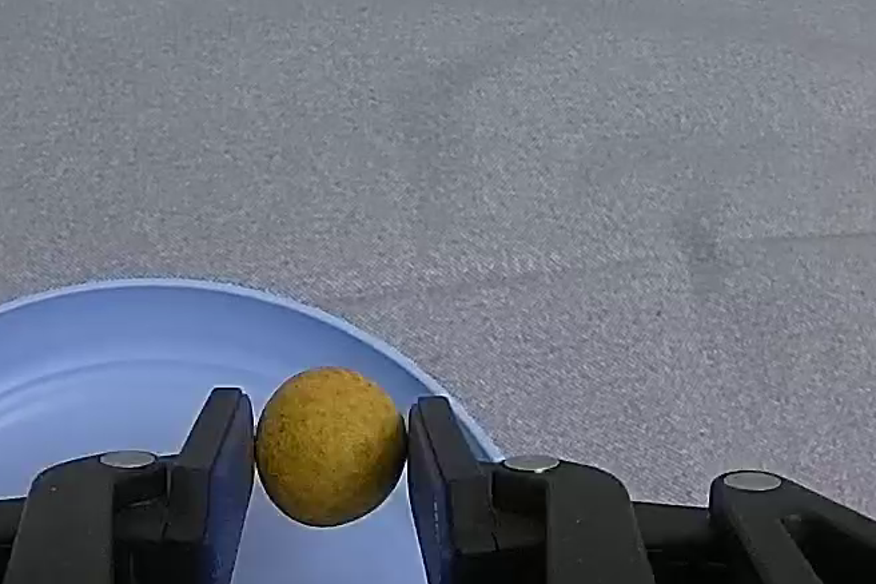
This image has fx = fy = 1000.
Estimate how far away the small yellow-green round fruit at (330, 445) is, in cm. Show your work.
True size ≈ 2.2 cm
Edges: (330, 368), (330, 527)
Size in pixels = 527 - 368 = 159 px
Depth = focal length × true size / size in pixels = 1000 × 2.2 / 159 = 13.8 cm
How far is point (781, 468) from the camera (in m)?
0.25
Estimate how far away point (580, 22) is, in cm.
37.1
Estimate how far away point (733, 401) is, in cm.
26.1
